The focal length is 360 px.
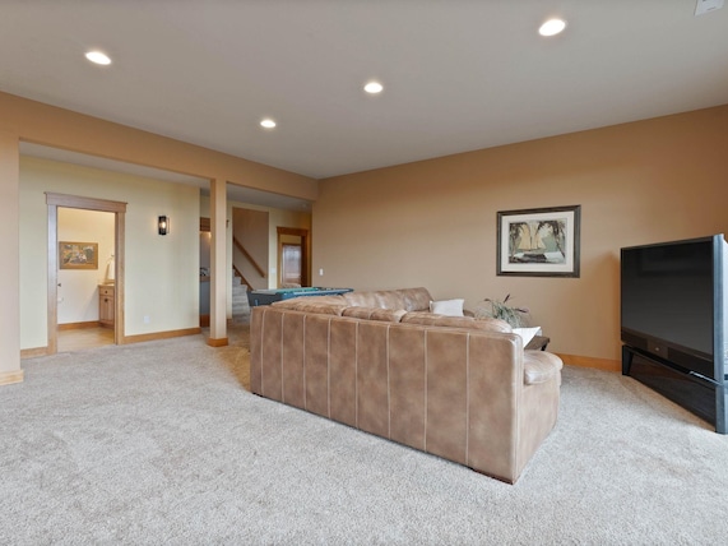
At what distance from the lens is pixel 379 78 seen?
10.2ft

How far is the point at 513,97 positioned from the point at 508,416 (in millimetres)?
2941

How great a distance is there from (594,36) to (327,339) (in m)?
2.86

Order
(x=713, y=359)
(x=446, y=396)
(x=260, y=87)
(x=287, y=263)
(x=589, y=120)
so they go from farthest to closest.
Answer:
(x=287, y=263)
(x=589, y=120)
(x=260, y=87)
(x=713, y=359)
(x=446, y=396)

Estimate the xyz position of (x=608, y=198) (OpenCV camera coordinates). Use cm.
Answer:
(280, -85, 411)

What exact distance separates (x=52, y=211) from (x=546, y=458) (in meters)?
6.23

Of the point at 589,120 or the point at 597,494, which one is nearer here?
the point at 597,494

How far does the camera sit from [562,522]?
63.8 inches

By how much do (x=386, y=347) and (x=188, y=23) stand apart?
2501 millimetres

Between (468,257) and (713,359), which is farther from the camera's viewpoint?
(468,257)

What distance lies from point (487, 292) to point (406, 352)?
3034 millimetres

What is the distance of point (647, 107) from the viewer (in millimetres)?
3641

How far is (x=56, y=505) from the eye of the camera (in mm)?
1736

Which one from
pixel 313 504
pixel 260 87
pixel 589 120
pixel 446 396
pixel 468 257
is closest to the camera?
pixel 313 504

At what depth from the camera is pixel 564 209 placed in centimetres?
436

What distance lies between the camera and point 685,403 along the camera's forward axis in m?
3.04

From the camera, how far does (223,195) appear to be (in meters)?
5.28

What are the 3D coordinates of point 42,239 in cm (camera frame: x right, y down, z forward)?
(-423, -45, 481)

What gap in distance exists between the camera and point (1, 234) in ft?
11.4

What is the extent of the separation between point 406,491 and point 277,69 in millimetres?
3144

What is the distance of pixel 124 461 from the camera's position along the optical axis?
213cm

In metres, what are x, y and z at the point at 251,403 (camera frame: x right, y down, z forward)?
(-0.94, 1.10, 3.05)

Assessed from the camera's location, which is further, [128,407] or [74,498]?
[128,407]
